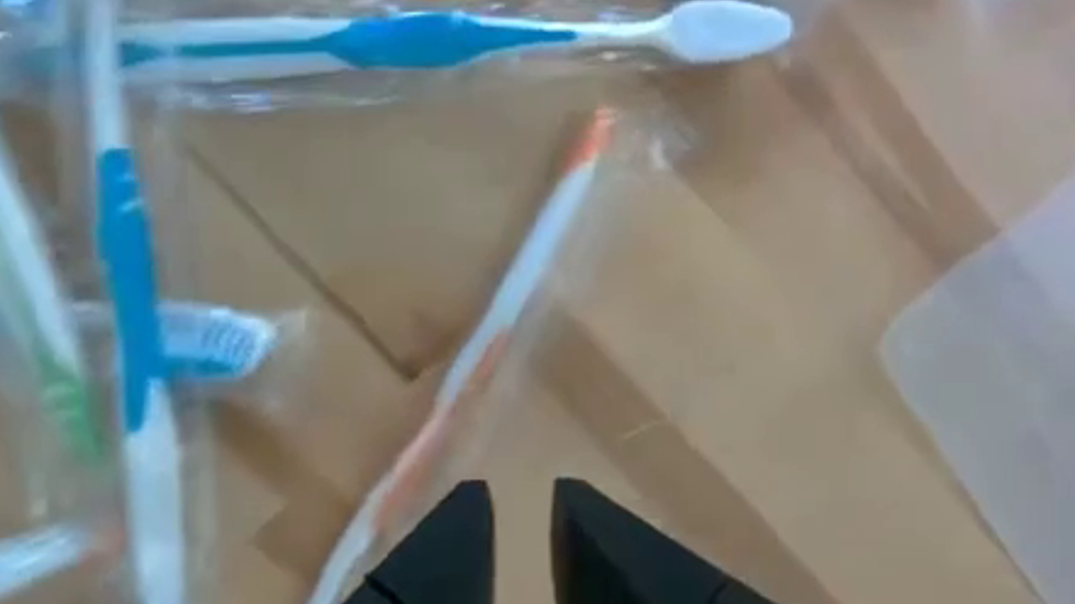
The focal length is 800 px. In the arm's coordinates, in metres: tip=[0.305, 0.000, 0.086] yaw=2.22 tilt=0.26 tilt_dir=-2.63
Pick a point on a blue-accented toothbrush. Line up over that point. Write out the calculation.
Blue-accented toothbrush: at (125, 271)
Where the gripper would land: (490, 422)
Gap right in the image ≈ -0.081 m
Gap up in the image ≈ 0.037 m
Image right, in the arm's axes = (cos(yaw), sin(yaw)) = (cos(2.22), sin(2.22)) = (-0.605, 0.797)
Image up, in the arm's axes = (-sin(yaw), cos(yaw)) = (-0.797, -0.605)
Move = gap right * image right + gap up * image up = -0.081 * (-0.605, 0.797) + 0.037 * (-0.797, -0.605) = (0.020, -0.087) m
Goal = tip + move = (0.305, 0.000) + (0.020, -0.087) = (0.325, -0.087) m
Distance to move = sqrt(0.020^2 + (-0.087)^2) = 0.089 m
Lined up before the move (within 0.02 m)? 0.089 >= 0.02, so no
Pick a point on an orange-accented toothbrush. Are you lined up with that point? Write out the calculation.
Orange-accented toothbrush: at (466, 371)
Where the gripper would land: (490, 422)
Gap right in the image ≈ -0.006 m
Gap up in the image ≈ 0.013 m
Image right, in the arm's axes = (cos(yaw), sin(yaw)) = (cos(2.22), sin(2.22)) = (-0.605, 0.797)
Image up, in the arm's axes = (-sin(yaw), cos(yaw)) = (-0.797, -0.605)
Move = gap right * image right + gap up * image up = -0.006 * (-0.605, 0.797) + 0.013 * (-0.797, -0.605) = (-0.007, -0.013) m
Goal = tip + move = (0.305, 0.000) + (-0.007, -0.013) = (0.298, -0.013) m
Distance to move = sqrt((-0.007)^2 + (-0.013)^2) = 0.015 m
Lined up (within 0.02 m)? 0.015 < 0.02, so yes
